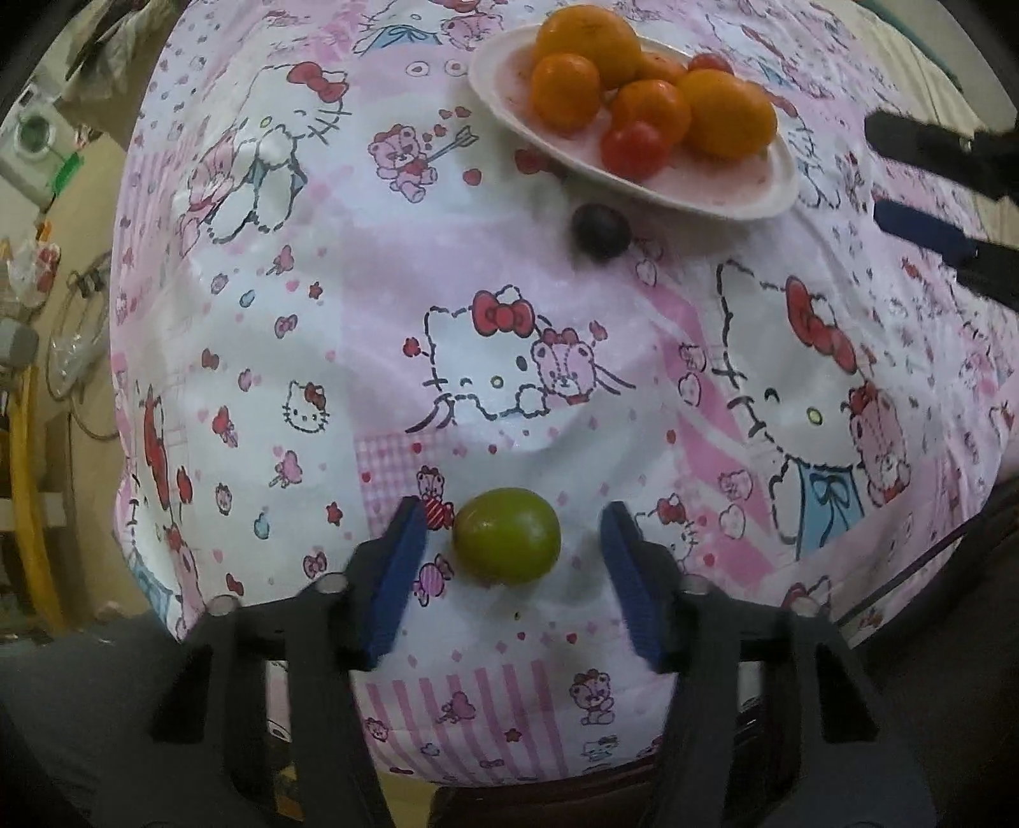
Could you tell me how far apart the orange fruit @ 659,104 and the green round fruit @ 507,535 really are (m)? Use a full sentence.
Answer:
As the crow flies, the orange fruit @ 659,104 to the green round fruit @ 507,535 is 0.200 m.
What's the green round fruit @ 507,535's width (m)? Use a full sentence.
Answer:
From the image, the width of the green round fruit @ 507,535 is estimated at 0.031 m.
